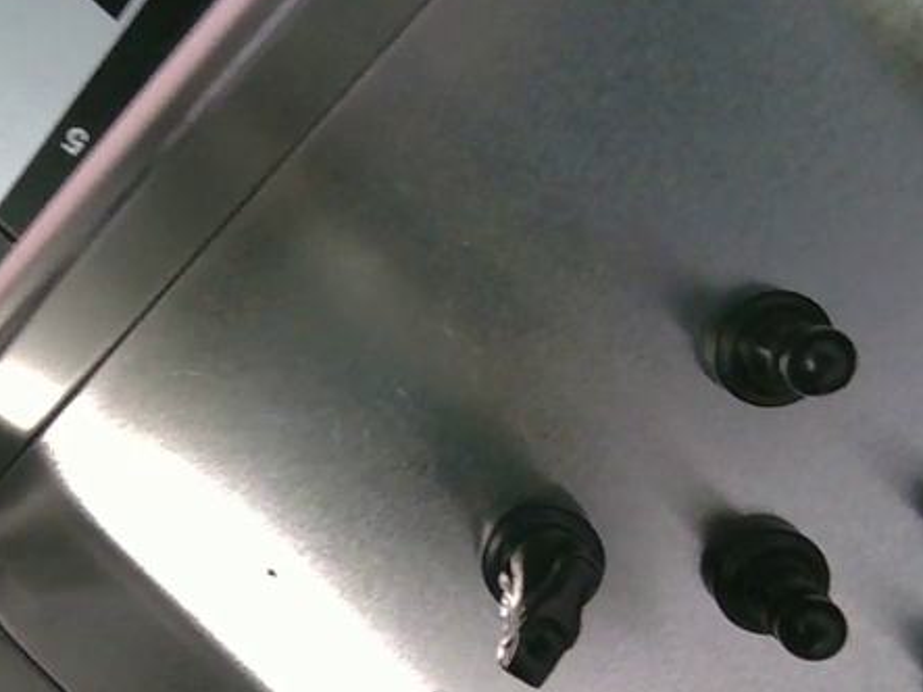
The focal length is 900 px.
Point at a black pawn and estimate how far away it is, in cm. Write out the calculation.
Pixel: (763, 565)
Edges: (755, 632), (803, 538)
Size in the image = sqrt((803 - 755)**2 + (632 - 538)**2) = 106 px
Real size ~ 1.5 cm
Depth = focal length * real size / size in the image = 900 * 1.5 / 106 = 12.7 cm
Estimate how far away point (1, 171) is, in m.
0.124
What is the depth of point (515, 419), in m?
0.131
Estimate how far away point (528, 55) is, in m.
0.121
